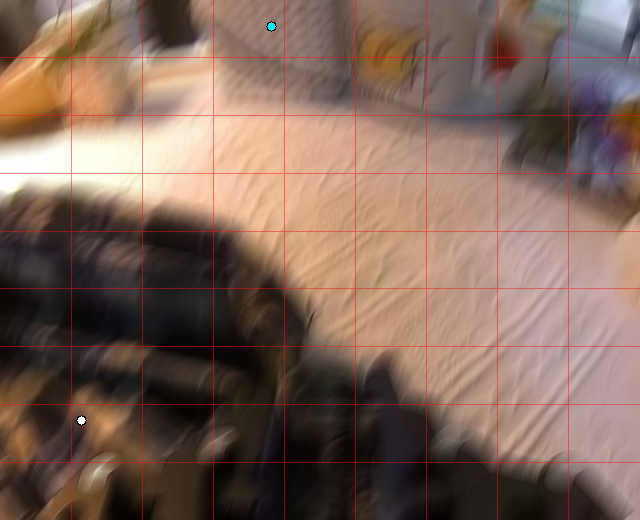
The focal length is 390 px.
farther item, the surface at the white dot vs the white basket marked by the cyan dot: the white basket marked by the cyan dot
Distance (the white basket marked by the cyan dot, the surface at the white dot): 9.6 in
